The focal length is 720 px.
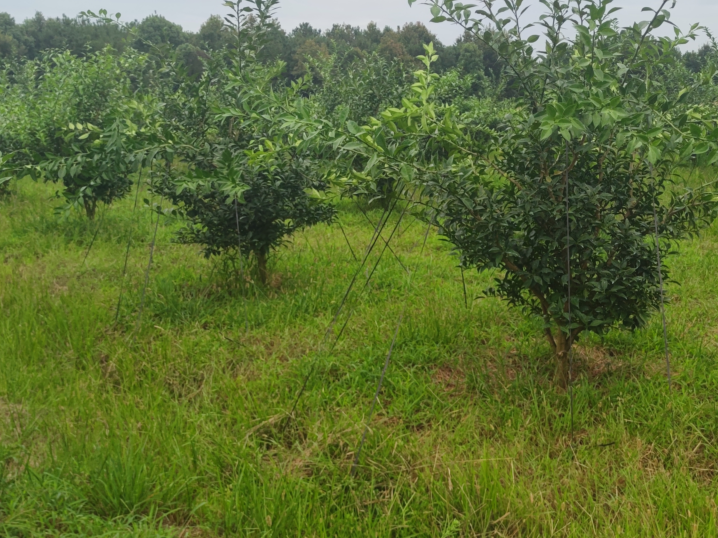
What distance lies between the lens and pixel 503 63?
3590 mm

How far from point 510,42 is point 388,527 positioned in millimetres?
2314

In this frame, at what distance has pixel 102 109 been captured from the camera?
8.54 metres

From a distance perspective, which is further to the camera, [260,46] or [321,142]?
[260,46]

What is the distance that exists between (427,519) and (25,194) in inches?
347

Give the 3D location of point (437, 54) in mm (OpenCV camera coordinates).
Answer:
(449, -1204, 4047)

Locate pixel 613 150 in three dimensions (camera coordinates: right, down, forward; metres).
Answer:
(1.28, -0.60, 3.49)

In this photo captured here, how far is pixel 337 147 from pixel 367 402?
132cm

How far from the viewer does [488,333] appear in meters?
4.59

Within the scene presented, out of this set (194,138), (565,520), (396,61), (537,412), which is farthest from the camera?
(396,61)

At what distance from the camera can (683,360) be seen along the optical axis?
13.1 feet

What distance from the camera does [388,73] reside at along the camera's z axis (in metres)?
10.3

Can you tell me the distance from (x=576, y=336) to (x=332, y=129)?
1.64 m

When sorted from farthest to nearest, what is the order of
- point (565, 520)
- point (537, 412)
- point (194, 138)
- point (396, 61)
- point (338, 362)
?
point (396, 61) > point (194, 138) > point (338, 362) > point (537, 412) > point (565, 520)

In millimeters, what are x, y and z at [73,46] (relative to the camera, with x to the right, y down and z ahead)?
(-11336, -9042, 31761)

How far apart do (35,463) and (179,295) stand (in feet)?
7.55

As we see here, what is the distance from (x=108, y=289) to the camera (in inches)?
230

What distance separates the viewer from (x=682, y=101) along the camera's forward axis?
4177mm

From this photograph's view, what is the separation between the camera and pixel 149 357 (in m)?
4.46

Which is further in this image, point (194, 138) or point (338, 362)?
point (194, 138)

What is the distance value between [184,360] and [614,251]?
8.23ft

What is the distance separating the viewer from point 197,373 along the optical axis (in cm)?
424
